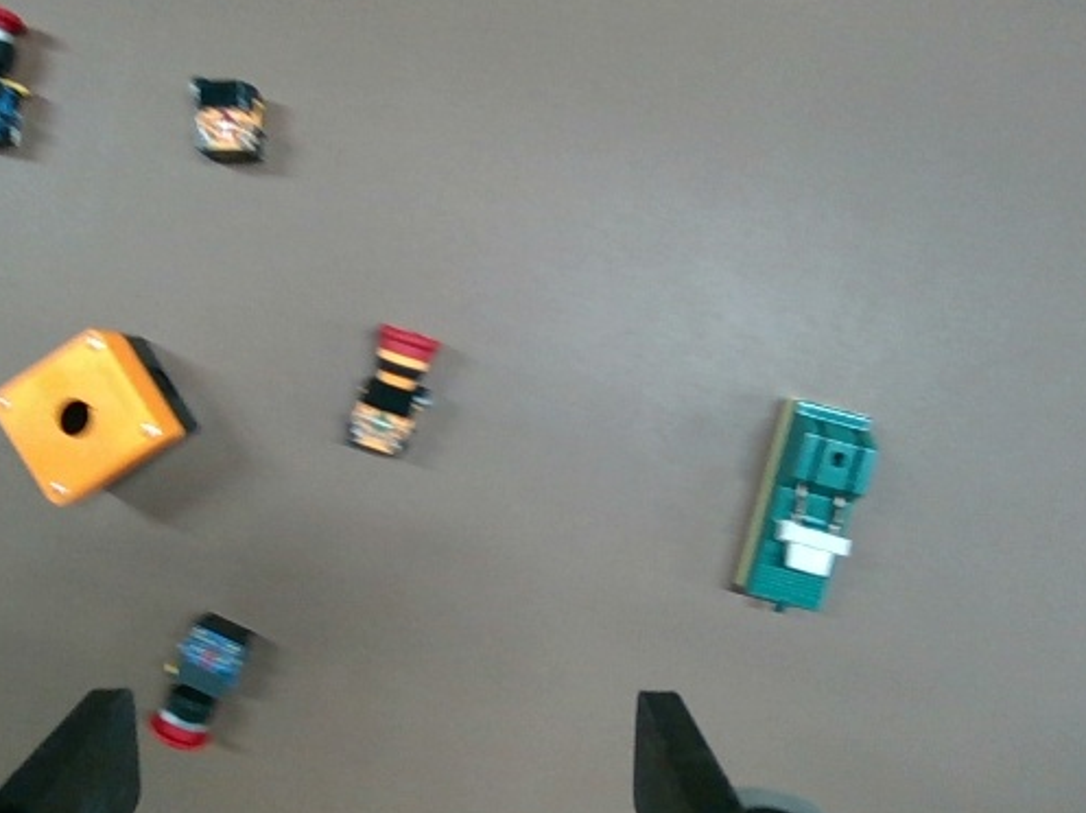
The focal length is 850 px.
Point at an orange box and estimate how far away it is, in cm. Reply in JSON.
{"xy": [92, 409], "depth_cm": 47.4}
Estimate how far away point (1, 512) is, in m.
0.547
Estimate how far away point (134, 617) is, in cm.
54.6
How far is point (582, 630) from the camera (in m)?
0.530
